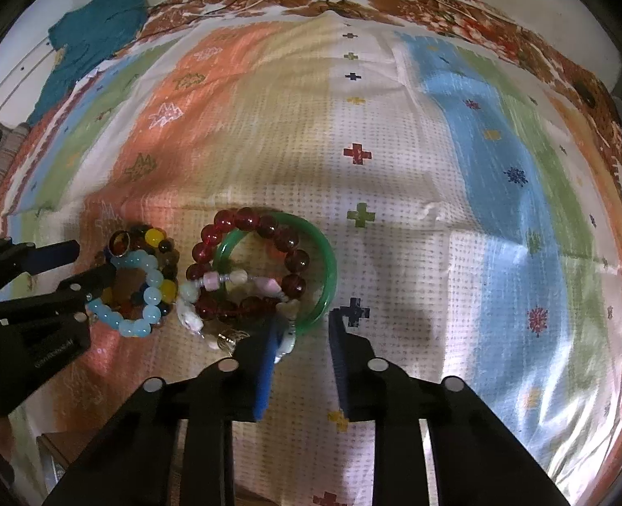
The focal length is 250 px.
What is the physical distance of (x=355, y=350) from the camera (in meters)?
0.09

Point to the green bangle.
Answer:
(328,269)

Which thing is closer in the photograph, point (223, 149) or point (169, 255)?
point (169, 255)

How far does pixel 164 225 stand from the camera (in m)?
0.15

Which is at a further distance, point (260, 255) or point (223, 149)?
point (223, 149)

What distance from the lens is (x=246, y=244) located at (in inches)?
5.73

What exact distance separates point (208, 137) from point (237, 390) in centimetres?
18.8

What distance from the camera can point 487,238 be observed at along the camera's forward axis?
0.13m

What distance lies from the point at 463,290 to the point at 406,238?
0.155 feet

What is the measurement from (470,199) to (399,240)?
0.07 metres

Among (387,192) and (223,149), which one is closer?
(387,192)

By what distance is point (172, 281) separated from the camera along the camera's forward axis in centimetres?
14.1

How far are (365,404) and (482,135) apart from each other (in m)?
0.24

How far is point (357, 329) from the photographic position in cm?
12.7

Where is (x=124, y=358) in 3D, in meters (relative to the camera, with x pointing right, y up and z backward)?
(-0.126, -0.071, -0.124)

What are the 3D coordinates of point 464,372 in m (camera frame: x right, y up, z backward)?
(0.090, -0.068, -0.114)

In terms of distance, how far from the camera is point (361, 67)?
0.21m

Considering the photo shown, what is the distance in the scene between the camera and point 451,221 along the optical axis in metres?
0.14

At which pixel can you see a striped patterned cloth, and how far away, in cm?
(388, 219), 14.1 cm
